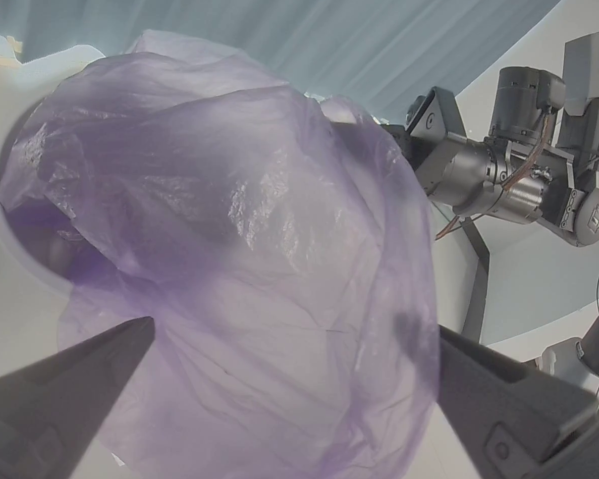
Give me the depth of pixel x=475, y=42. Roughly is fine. Estimated at 0.90 m.
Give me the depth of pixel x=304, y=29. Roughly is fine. Estimated at 0.55 m.
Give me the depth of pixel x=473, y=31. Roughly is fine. Estimated at 0.82 m.
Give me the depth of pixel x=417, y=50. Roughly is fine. Estimated at 0.83 m.
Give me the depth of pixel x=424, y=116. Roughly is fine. Estimated at 0.16 m.
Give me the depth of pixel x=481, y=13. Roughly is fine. Estimated at 0.72 m.
